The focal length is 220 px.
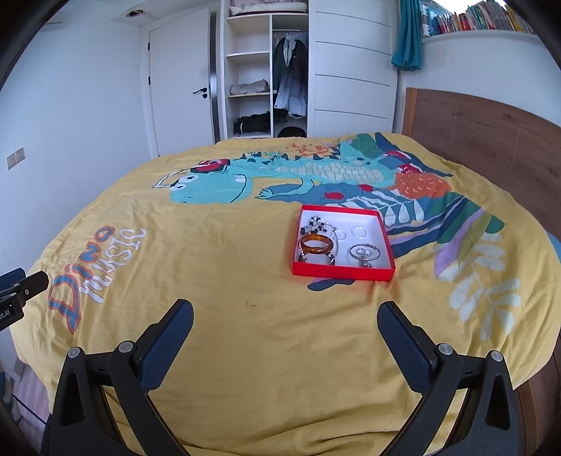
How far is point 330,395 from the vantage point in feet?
0.767

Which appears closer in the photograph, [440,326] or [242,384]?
[242,384]

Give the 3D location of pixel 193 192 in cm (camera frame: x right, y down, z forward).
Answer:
(-32.8, -16.7, 71.3)

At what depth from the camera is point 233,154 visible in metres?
1.036

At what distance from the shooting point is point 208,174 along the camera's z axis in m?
0.851

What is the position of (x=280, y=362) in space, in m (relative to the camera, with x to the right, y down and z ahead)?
(-0.007, 0.178, 0.276)

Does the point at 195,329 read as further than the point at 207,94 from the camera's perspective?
No

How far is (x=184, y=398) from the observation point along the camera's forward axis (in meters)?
0.218

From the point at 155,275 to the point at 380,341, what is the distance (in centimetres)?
45.9

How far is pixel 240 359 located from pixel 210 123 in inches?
85.07

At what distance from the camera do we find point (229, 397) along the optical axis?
0.229 m

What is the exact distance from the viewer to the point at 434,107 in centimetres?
89.5

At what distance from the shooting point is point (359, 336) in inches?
11.94

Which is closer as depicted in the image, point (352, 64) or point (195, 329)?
point (195, 329)

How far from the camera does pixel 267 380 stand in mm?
254

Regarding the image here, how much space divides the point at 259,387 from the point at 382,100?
6.355ft

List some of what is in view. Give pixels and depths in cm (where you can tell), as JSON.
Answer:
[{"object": "shallow red box", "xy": [342, 273], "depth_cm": 39.9}, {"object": "bookshelf", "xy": [480, 17]}, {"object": "wooden headboard", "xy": [491, 140]}, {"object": "black-and-white bead string", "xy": [313, 224]}, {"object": "amber bangle", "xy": [316, 244]}, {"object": "silver bangle", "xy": [364, 253]}]

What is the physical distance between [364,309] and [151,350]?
0.345 metres
